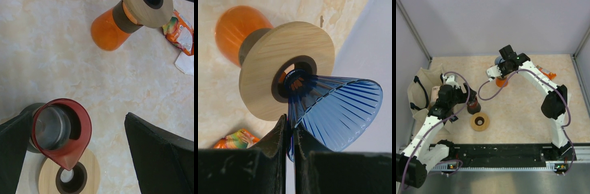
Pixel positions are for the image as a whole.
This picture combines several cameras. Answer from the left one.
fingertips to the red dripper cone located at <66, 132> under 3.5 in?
no

